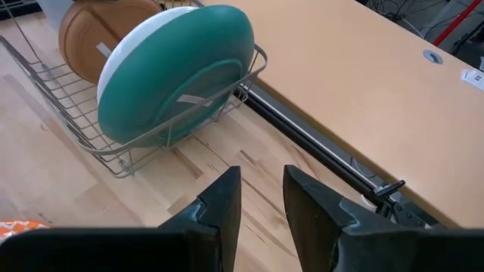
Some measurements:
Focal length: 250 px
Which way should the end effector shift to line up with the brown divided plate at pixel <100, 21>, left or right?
Left.
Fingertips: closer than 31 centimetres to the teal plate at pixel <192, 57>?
Yes.
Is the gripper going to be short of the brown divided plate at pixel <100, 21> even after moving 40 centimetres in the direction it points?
No.
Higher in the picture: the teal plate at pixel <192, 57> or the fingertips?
The teal plate at pixel <192, 57>.
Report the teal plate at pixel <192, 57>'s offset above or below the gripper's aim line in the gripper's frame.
Up by 4.2 centimetres.
